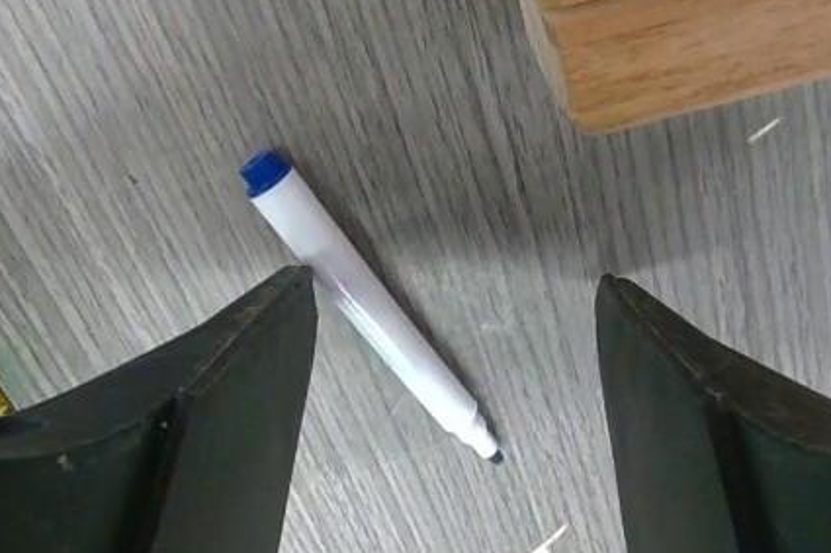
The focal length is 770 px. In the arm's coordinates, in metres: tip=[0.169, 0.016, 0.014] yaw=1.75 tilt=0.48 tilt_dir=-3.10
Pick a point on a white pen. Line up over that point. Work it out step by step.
White pen: pixel (278, 192)
Going straight down, the gripper lands at: (450, 268)
Offset right in the image ≈ -0.032 m
Offset up in the image ≈ 0.020 m
Image right, in the arm's axes = (cos(yaw), sin(yaw)) = (cos(1.75), sin(1.75)) = (-0.178, 0.984)
Image up, in the arm's axes = (-sin(yaw), cos(yaw)) = (-0.984, -0.178)
Move = offset right × image right + offset up × image up = -0.032 × (-0.178, 0.984) + 0.020 × (-0.984, -0.178) = (-0.014, -0.035) m
Target = tip + move = (0.169, 0.016) + (-0.014, -0.035) = (0.155, -0.019) m
Distance to move = √((-0.014)² + (-0.035)²) = 0.038 m
Already lined up (within 0.02 m)? 0.038 ≥ 0.02, so no
